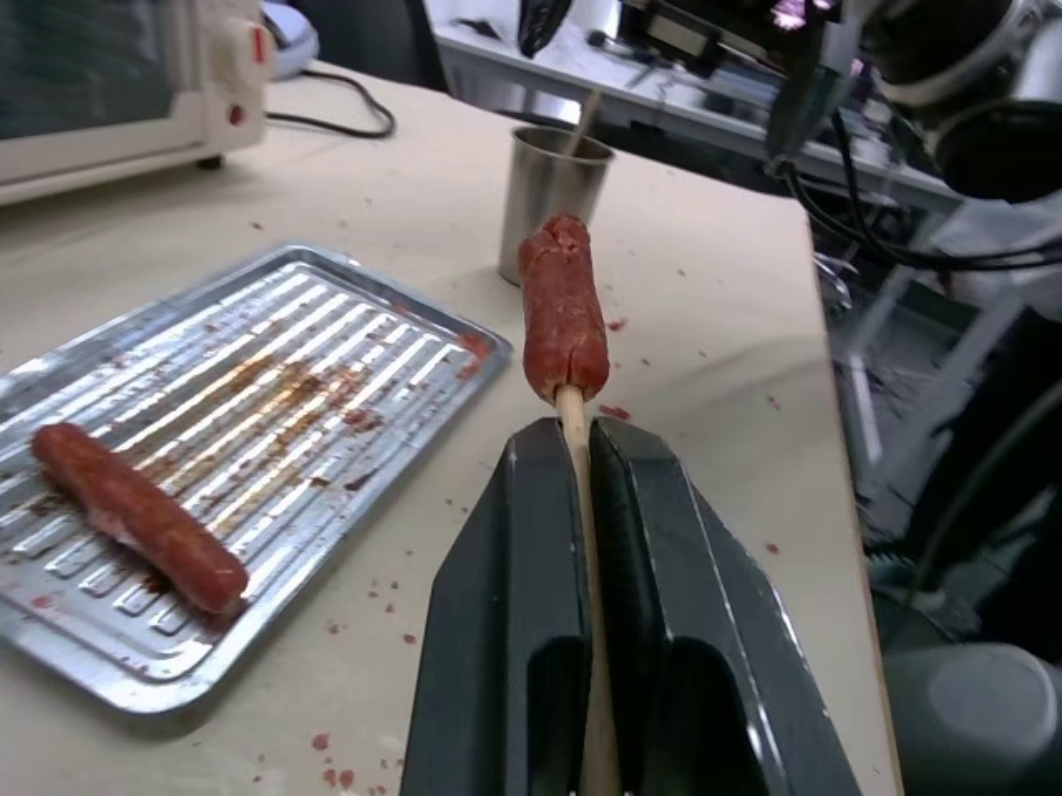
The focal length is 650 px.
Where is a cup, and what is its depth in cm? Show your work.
Location: (551, 199)
Opposite edges: (504, 203), (592, 214)
Size in the image = sqrt((592 - 504)^2 + (214 - 203)^2) = 89 px
Actual size: about 5.3 cm
Depth = focal length * actual size / size in the image = 650 * 5.3 / 89 = 38.7 cm
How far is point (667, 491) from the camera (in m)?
0.074
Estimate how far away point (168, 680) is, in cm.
17.0
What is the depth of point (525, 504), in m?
0.072
